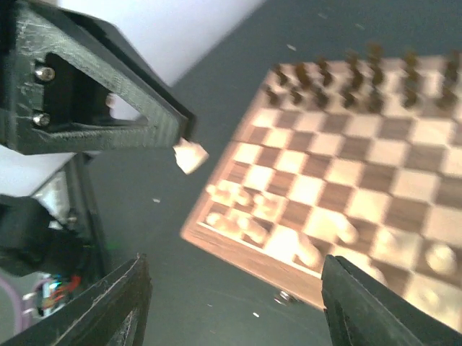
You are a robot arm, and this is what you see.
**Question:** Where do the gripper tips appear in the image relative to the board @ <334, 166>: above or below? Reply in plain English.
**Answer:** The gripper tips appear below the board @ <334, 166> in the image.

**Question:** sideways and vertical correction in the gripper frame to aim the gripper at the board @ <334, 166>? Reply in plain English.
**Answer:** Move 10.3 cm right and 4.8 cm down.

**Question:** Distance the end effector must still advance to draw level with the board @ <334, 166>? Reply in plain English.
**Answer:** Close to 19.5 cm.

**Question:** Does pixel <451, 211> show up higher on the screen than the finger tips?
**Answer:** Yes.

